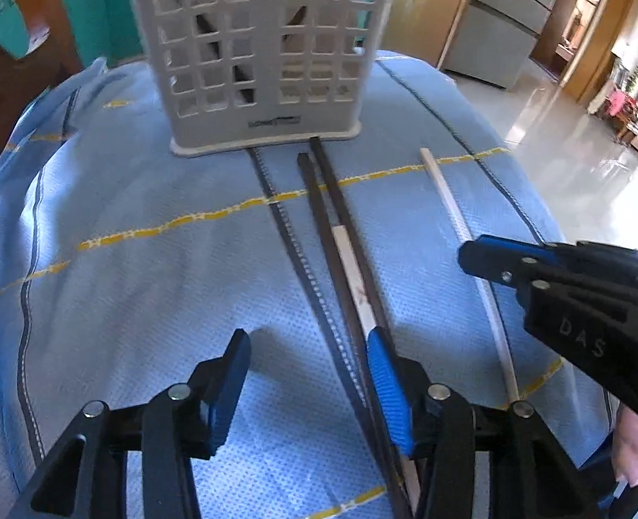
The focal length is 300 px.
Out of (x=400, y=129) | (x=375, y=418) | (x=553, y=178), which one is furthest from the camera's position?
(x=553, y=178)

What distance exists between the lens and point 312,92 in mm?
164

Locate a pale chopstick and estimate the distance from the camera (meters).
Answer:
(445,197), 0.182 meters

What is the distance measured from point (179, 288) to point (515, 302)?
186mm

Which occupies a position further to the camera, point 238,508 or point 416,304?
point 416,304

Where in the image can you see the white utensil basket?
[261,69]

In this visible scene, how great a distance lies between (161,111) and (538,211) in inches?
12.21

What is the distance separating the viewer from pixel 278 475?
100 mm

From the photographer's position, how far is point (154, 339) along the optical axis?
118 millimetres

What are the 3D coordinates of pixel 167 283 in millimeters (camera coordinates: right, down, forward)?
(-73, 11, 132)

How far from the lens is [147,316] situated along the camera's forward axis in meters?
0.122

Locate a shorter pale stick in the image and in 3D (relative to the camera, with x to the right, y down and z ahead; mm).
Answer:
(352,270), at (16, 6, 148)

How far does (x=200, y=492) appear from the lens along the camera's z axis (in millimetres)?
90

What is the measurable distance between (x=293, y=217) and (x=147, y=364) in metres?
0.106

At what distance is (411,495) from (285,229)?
14.7cm

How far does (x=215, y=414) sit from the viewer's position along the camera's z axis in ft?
0.230

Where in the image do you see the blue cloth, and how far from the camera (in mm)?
[134,201], 151 mm

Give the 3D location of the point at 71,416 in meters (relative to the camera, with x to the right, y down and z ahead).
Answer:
(-0.115, 0.074, 0.089)

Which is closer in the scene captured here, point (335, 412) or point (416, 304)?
point (335, 412)

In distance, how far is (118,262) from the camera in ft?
0.431

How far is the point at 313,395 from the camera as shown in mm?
119
